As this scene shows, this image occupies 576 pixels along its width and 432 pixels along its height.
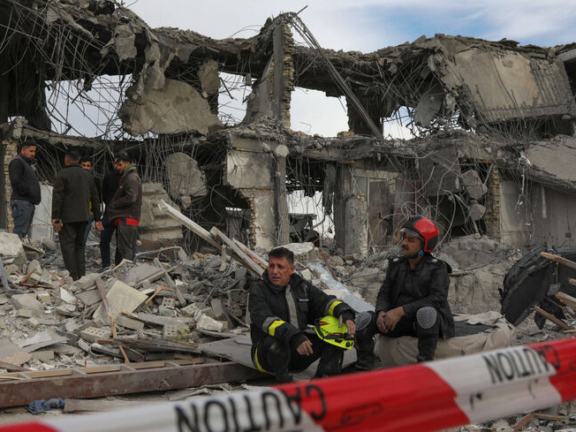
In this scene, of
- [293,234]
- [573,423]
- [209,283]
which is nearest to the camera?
[573,423]

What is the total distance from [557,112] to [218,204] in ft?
34.6

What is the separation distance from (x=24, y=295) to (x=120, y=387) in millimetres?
2872

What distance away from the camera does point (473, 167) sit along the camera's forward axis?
15.6m

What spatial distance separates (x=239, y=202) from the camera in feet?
53.8

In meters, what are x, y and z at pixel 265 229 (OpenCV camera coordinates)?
(-0.54, 0.32, 14.06)

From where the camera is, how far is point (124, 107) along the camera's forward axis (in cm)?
1416

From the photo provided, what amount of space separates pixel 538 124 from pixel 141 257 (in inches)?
529

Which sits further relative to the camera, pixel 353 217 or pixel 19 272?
pixel 353 217

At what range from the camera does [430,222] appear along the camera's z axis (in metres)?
4.67

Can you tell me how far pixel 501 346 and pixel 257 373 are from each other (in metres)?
2.01

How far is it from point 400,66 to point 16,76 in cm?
1052

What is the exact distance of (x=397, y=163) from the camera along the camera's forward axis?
15.3 metres

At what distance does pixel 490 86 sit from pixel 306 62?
5.65 m

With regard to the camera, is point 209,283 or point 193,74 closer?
point 209,283

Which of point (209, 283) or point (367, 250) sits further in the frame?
point (367, 250)

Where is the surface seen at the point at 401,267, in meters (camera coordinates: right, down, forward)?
(0.93, 0.42, 4.76)

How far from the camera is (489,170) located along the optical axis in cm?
1497

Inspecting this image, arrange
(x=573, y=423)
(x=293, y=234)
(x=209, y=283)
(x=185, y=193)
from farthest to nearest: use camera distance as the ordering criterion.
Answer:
(x=293, y=234), (x=185, y=193), (x=209, y=283), (x=573, y=423)

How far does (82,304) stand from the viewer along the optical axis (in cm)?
676

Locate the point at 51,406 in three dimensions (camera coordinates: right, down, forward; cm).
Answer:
(-161, 130, 402)

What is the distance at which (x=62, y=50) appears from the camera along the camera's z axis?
1191 centimetres

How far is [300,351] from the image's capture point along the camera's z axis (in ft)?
13.6
